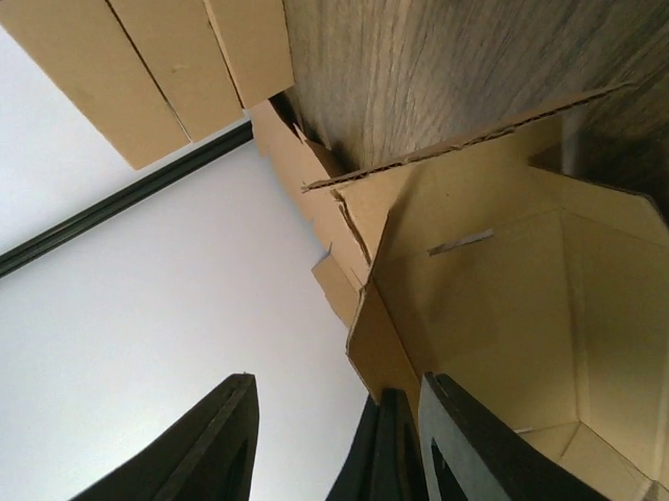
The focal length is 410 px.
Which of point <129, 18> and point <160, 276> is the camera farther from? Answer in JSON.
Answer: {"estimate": "point <160, 276>"}
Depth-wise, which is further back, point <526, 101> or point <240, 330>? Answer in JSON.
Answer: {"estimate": "point <240, 330>"}
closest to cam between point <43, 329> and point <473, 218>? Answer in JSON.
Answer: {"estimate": "point <473, 218>"}
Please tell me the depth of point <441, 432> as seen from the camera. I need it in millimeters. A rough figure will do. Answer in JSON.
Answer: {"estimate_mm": 85}
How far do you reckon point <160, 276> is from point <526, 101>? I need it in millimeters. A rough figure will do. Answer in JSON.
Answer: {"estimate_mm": 809}
